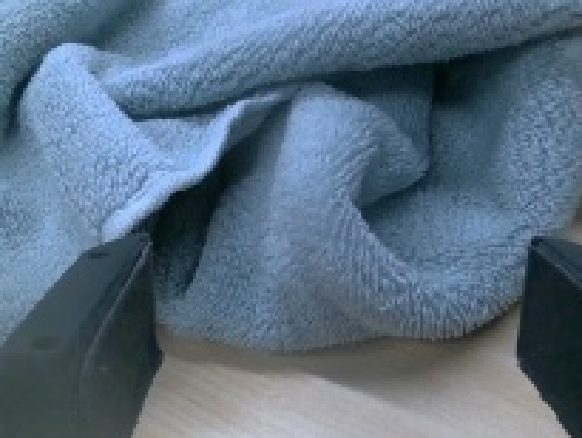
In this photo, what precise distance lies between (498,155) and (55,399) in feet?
0.40

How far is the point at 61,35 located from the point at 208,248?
0.235 ft

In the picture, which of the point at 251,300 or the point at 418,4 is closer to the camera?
the point at 418,4

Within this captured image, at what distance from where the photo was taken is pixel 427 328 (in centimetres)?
14.7

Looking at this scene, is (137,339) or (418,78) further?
(418,78)

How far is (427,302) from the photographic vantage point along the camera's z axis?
14.5 centimetres

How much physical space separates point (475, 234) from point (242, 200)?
60 mm

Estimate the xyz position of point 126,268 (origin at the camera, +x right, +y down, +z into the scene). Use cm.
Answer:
(-2.4, 0.7, 9.0)

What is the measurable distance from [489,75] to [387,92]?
0.085 ft

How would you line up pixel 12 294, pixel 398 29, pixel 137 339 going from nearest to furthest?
pixel 137 339
pixel 398 29
pixel 12 294

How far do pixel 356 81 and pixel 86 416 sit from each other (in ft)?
0.36

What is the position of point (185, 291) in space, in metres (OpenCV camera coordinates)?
(-0.028, 0.019, 0.164)

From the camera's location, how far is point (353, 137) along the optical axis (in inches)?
5.30

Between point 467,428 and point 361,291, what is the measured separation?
3.9 centimetres

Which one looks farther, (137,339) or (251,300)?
(251,300)

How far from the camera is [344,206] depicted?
0.443ft

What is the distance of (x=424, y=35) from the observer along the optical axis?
132 mm

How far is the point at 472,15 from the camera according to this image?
0.14 meters

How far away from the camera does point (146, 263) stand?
95 mm

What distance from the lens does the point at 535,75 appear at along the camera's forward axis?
0.485 feet

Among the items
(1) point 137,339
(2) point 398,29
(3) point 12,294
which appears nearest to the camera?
(1) point 137,339

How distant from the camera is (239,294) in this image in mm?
160

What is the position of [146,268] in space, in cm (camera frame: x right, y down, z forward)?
(-2.2, 0.8, 9.5)
